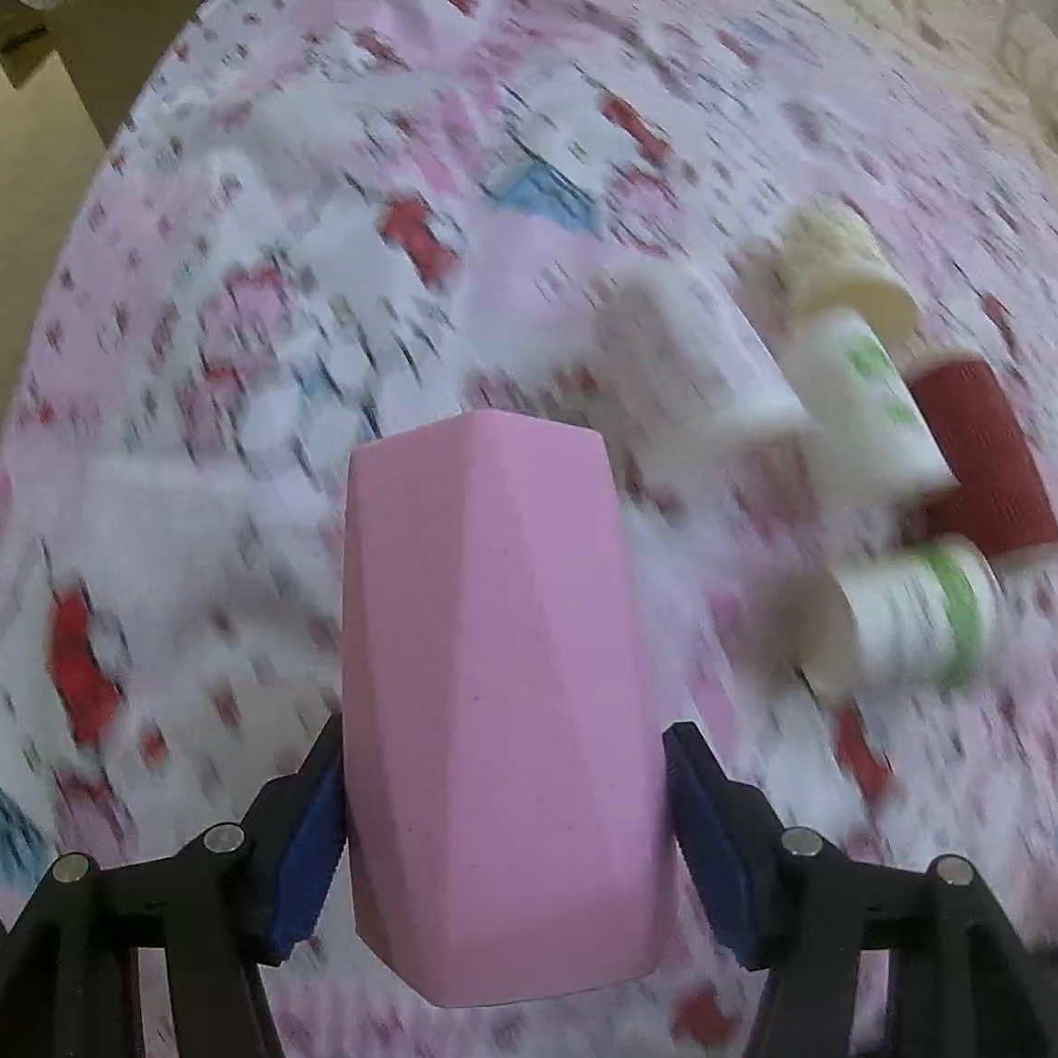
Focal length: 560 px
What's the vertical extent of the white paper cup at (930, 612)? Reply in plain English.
As it sits, the white paper cup at (930, 612) is 2.9 inches tall.

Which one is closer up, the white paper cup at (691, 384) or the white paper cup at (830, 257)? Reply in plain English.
The white paper cup at (691, 384) and the white paper cup at (830, 257) differ in depth, and the closer of them is the white paper cup at (691, 384).

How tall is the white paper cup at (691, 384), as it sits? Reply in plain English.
The white paper cup at (691, 384) stands 2.6 inches high.

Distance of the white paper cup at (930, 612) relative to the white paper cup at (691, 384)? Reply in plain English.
The real-world distance between the white paper cup at (691, 384) and the white paper cup at (930, 612) is approximately 5.3 inches.

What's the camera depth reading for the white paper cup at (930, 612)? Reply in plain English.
As far as I can tell, the white paper cup at (930, 612) is 7.0 inches from the camera.

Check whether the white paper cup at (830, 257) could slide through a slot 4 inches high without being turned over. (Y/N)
Y.

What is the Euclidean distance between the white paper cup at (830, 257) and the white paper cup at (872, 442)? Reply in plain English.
The 3D distance between the white paper cup at (830, 257) and the white paper cup at (872, 442) comes to 3.8 inches.

